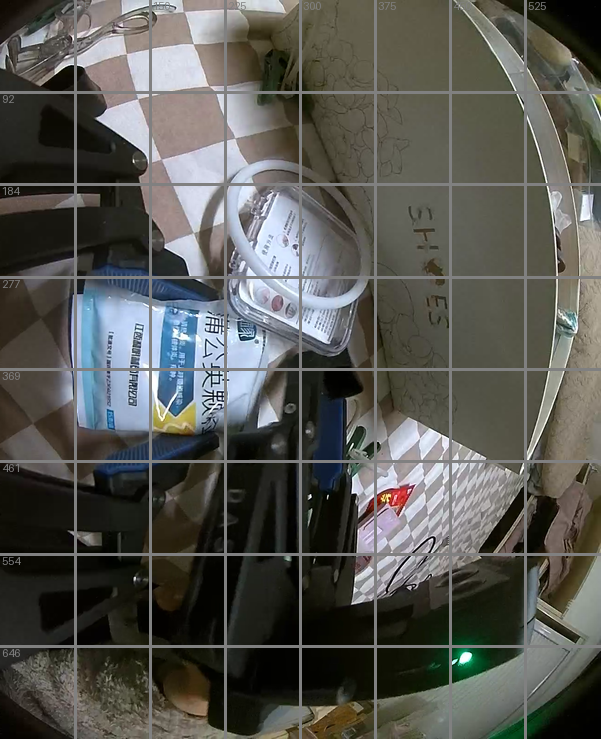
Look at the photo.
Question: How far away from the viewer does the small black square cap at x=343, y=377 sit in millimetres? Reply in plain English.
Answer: Looking through the camera, the small black square cap at x=343, y=377 is about 143 mm away.

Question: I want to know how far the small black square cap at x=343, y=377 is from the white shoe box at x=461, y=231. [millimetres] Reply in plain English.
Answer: The segment joining the small black square cap at x=343, y=377 and the white shoe box at x=461, y=231 has a length of 92 mm.

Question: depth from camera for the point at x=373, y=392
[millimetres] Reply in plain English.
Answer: The point at x=373, y=392 is at a depth of 196 mm.

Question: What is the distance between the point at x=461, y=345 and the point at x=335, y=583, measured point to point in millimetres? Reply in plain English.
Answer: A straight line from the point at x=461, y=345 to the point at x=335, y=583 would be 135 mm long.

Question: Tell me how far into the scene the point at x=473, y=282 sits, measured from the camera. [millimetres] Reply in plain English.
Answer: From the viewpoint of this photo, the point at x=473, y=282 is 102 mm away.

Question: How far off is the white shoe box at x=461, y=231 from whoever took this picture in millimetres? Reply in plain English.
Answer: The z-distance from the camera to the white shoe box at x=461, y=231 is 93 mm.

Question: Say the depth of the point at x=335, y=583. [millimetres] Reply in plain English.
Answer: From the lens, the point at x=335, y=583 is about 107 mm away.

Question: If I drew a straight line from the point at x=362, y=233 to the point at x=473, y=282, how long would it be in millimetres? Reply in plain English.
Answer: Taking depth into account, the point at x=362, y=233 and the point at x=473, y=282 are 65 mm apart.

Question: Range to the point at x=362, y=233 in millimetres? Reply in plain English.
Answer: The camera is separated from the point at x=362, y=233 by 138 mm.

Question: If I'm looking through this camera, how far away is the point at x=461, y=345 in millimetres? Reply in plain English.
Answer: The point at x=461, y=345 has a depth from the camera of 126 mm.

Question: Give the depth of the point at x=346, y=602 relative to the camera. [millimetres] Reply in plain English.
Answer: Relative to the camera, the point at x=346, y=602 sits at a depth of 109 mm.

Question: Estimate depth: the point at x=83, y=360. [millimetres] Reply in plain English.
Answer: Relative to the camera, the point at x=83, y=360 sits at a depth of 91 mm.

